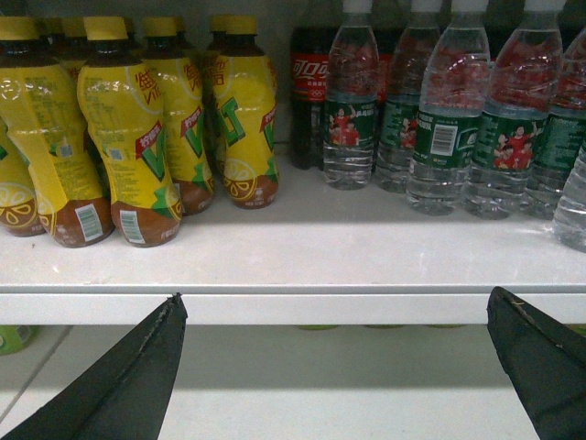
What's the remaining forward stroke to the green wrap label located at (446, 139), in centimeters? 30 centimetres from the fingertips.
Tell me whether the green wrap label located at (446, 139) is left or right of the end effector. Right!
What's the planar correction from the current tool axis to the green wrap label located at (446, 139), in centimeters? Shift 14 centimetres right and 4 centimetres down.
